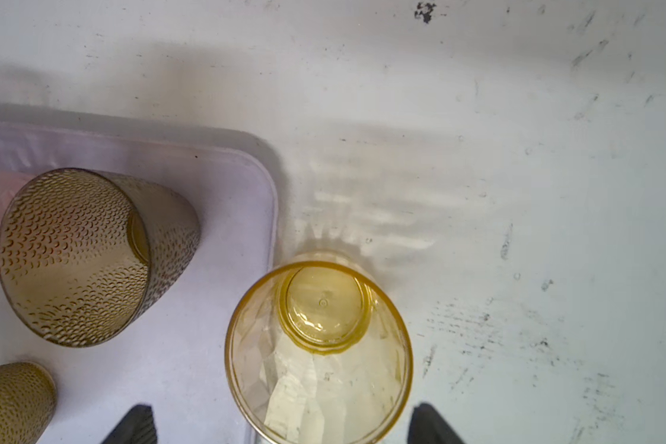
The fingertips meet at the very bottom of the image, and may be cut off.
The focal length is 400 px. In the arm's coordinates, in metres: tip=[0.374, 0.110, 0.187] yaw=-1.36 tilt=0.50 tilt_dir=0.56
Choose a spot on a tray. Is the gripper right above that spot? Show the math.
Tray: at (160, 366)
Where the gripper would land: (326, 277)
Offset right in the picture ≈ -0.116 m
Offset up in the picture ≈ -0.062 m
Picture right, in the arm's axes = (cos(yaw), sin(yaw)) = (cos(-1.36), sin(-1.36)) = (0.209, -0.978)
Picture up, in the arm's axes = (-sin(yaw), cos(yaw)) = (0.978, 0.209)
Move = offset right × picture right + offset up × picture up = -0.116 × (0.209, -0.978) + (-0.062) × (0.978, 0.209) = (-0.085, 0.100) m
Goal = tip + move = (0.374, 0.110) + (-0.085, 0.100) = (0.289, 0.210) m
Length of the move = √((-0.085)² + 0.100²) = 0.131 m
Lined up (within 0.02 m)? 0.131 ≥ 0.02, so no
